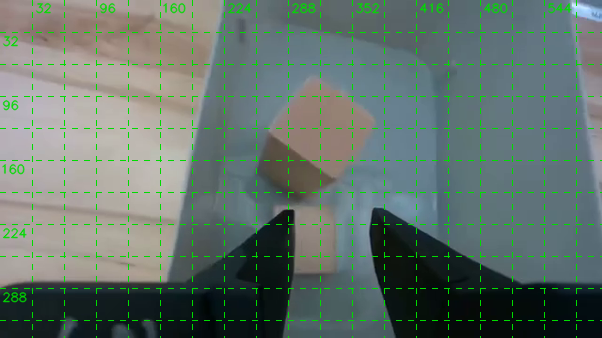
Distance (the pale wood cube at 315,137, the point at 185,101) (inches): 3.7
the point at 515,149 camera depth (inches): 5.8
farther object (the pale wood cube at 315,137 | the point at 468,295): pale wood cube at 315,137
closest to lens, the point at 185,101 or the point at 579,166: point at 579,166
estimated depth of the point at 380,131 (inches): 7.5
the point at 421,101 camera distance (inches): 8.0
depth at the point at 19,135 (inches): 5.8
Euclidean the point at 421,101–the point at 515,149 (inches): 2.8
